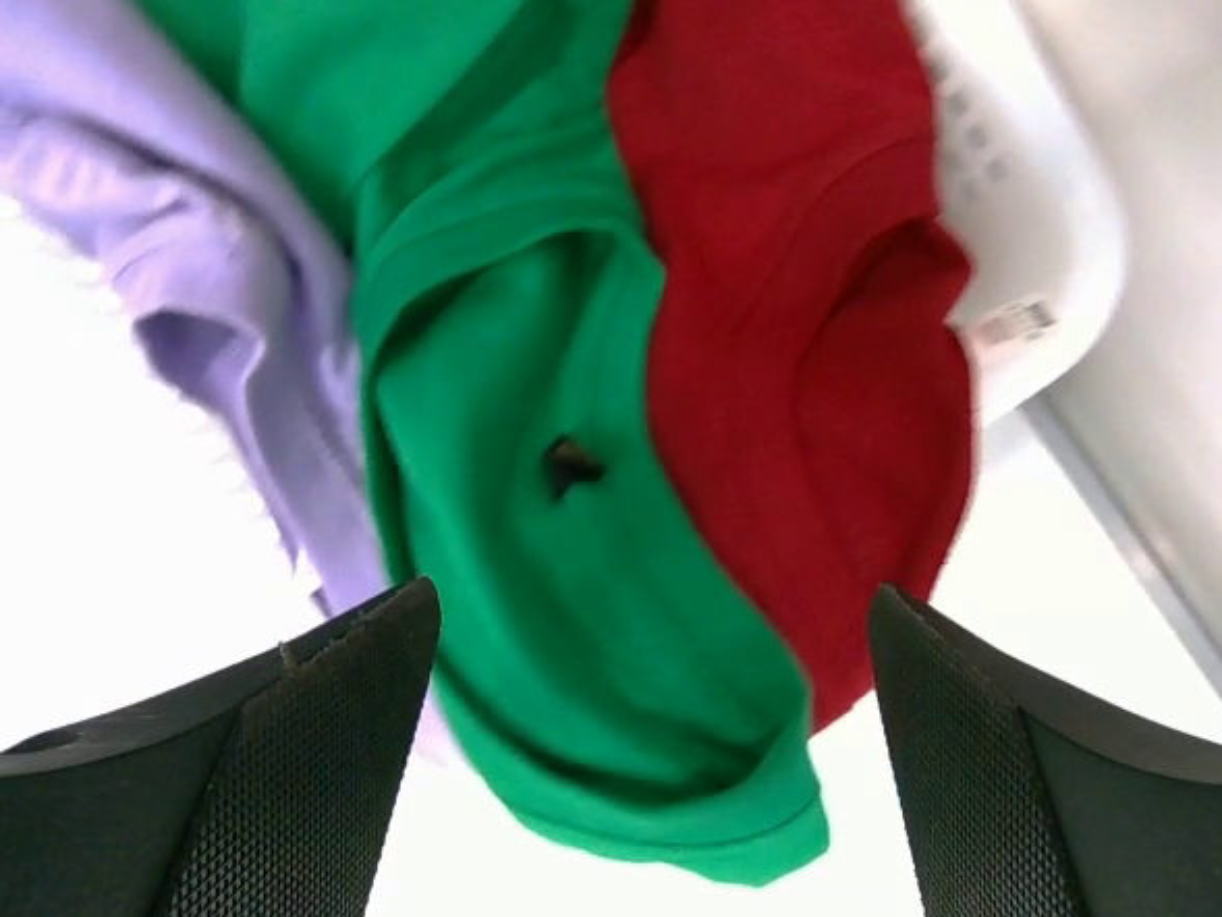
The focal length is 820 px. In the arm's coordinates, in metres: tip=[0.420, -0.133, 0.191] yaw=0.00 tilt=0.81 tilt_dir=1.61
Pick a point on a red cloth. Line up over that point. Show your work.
Red cloth: at (772, 119)
Spot straight below the gripper: (669, 557)
Error right in the picture: about 0.025 m
Error up in the picture: about 0.112 m
Picture right, in the arm's axes = (cos(yaw), sin(yaw)) = (cos(0.00), sin(0.00)) = (1.000, 0.000)
Picture up, in the arm's axes = (-sin(yaw), cos(yaw)) = (0.000, 1.000)
Move = error right * picture right + error up * picture up = 0.025 * (1.000, 0.000) + 0.112 * (0.000, 1.000) = (0.025, 0.112) m
Goal = tip + move = (0.420, -0.133) + (0.025, 0.112) = (0.445, -0.021) m
Length of the move = sqrt(0.025^2 + 0.112^2) = 0.115 m
Lined up to begin with (within 0.02 m)? 0.115 >= 0.02, so no
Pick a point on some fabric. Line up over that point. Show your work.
Fabric: at (127, 156)
Spot straight below the gripper: (669, 557)
Error right in the picture: about -0.130 m
Error up in the picture: about 0.096 m
Picture right, in the arm's axes = (cos(yaw), sin(yaw)) = (cos(0.00), sin(0.00)) = (1.000, 0.000)
Picture up, in the arm's axes = (-sin(yaw), cos(yaw)) = (0.000, 1.000)
Move = error right * picture right + error up * picture up = -0.130 * (1.000, 0.000) + 0.096 * (0.000, 1.000) = (-0.130, 0.096) m
Goal = tip + move = (0.420, -0.133) + (-0.130, 0.096) = (0.290, -0.037) m
Length of the move = sqrt((-0.130)^2 + 0.096^2) = 0.162 m
Lined up to begin with (within 0.02 m)? 0.162 >= 0.02, so no
